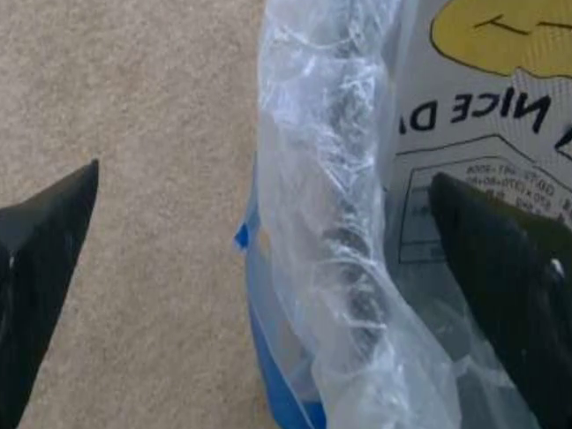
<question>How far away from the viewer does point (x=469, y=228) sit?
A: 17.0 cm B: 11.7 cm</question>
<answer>B</answer>
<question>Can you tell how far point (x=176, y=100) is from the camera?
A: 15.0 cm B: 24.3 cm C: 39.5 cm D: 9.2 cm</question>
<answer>C</answer>
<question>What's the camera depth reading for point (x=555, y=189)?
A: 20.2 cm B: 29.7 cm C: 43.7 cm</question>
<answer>B</answer>
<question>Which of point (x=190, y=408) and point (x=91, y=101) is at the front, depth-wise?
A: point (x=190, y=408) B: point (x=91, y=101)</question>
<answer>A</answer>
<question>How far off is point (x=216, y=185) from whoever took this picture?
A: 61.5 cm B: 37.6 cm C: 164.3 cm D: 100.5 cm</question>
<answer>B</answer>
